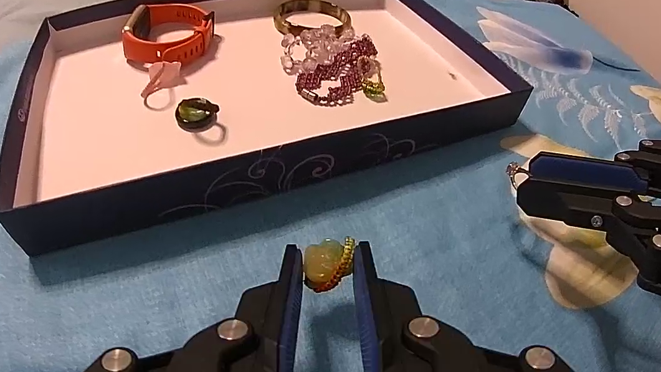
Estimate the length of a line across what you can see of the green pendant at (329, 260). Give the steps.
True size ~ 1.7 cm
Opposite edges: (328, 239), (331, 288)
Size in the image = sqrt((331 - 328)**2 + (288 - 239)**2) = 49 px
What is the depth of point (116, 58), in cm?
23.3
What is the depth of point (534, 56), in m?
0.326
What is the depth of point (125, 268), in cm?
13.6
